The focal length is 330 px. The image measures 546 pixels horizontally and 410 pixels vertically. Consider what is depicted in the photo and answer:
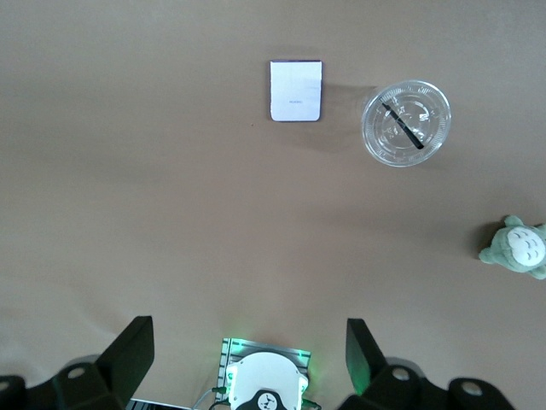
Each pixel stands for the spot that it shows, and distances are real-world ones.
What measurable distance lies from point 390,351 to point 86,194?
687 millimetres

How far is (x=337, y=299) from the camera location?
25.85 inches

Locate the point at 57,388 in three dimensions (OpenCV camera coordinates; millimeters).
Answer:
(-66, 55, 99)

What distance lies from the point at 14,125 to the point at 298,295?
1.932 feet

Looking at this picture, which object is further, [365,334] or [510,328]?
[510,328]

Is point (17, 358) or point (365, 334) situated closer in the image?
point (365, 334)

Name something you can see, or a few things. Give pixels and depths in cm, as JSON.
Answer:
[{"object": "cup", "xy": [407, 122], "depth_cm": 37.5}, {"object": "grey-green plush", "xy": [516, 248], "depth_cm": 51.6}]

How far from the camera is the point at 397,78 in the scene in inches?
19.04

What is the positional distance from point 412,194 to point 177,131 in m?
0.40

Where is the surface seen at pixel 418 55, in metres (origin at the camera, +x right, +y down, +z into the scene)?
(0.206, -0.216, 0.470)

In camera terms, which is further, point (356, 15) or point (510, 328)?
point (510, 328)

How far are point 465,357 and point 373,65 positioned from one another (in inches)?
24.71

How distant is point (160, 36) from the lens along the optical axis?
0.48m

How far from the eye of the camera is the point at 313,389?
0.77m

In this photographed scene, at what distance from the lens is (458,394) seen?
9.4 centimetres

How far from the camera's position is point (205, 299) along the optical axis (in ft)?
2.23

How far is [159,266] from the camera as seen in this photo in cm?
65.3

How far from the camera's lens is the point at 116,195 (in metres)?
0.59
